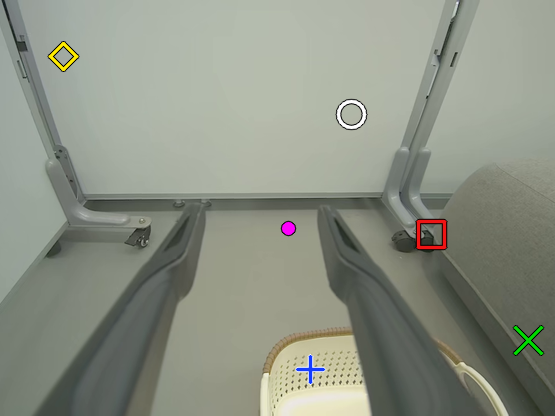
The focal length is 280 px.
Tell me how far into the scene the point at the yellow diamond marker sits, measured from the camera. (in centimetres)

58.5

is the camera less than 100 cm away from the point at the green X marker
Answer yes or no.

yes

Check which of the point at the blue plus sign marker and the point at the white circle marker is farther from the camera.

point at the white circle marker

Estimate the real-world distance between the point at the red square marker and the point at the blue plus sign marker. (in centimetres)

53.8

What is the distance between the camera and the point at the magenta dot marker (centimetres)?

87.8

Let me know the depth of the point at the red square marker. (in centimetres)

81.7

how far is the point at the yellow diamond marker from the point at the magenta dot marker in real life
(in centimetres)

73.0

